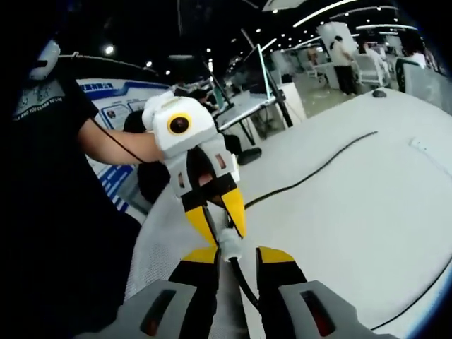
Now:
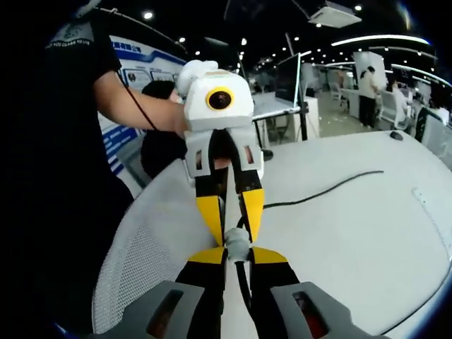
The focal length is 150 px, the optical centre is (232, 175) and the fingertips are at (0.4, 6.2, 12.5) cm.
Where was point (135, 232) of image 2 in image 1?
[148, 254]
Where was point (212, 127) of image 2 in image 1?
[184, 149]
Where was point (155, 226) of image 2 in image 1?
[165, 243]
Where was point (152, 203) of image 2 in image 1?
[158, 225]
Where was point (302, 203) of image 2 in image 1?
[300, 184]
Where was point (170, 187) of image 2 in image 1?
[170, 208]
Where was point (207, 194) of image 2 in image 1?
[194, 207]
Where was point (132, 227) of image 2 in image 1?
[145, 249]
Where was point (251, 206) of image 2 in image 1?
[231, 206]
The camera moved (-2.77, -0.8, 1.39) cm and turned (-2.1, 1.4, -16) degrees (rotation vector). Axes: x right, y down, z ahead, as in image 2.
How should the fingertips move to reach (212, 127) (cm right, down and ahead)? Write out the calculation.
Same point in image 1: (184, 149)
Lens distortion: small
With the camera's turn undone = (184, 149) rotated by (2.1, -1.4, 16) degrees = (190, 130)
Disparity in x = 190 - 212 = -22 px
Pixels from centre = 190 - 232 = -42 px
Depth = (focal length * move right - pixels from centre * move ahead) / disparity = (150 * (-2.77) - (-42) * 1.39) / (-22) = (-415.5 - (-58.38)) / (-22) = -357.12 / (-22) = 16.2 cm
Right of the camera ≈ -2.3 cm
Down from the camera ≈ -5.5 cm
From the fingertips = (right, down, depth) - fingertips = (-2.3, -5.5, 16.2) - (0.4, 6.2, 12.5) = (-2.7, -11.7, 3.7) cm
Between the fingers? no
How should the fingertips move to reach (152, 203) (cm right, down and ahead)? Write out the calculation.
Same point in image 1: (158, 225)
Lens distortion: too large to triangulate
Depth by eye ≈ 25.5 cm
Right of the camera ≈ -15.3 cm
Down from the camera ≈ 5.3 cm
From the fingertips = (right, down, depth) - fingertips = (-15.3, 5.3, 25.5) - (0.4, 6.2, 12.5) = (-15.7, -0.9, 13.0) cm
Between the fingers? no
